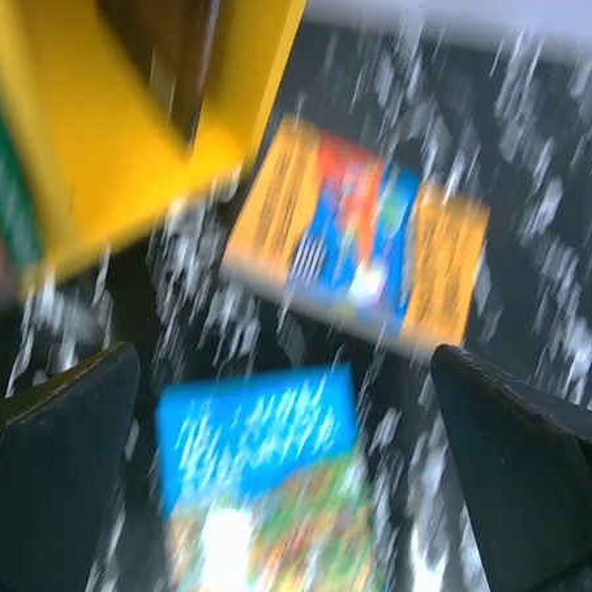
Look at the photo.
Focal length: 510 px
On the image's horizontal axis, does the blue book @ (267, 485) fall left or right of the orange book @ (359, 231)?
left
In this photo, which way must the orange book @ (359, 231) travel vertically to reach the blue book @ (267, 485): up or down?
down
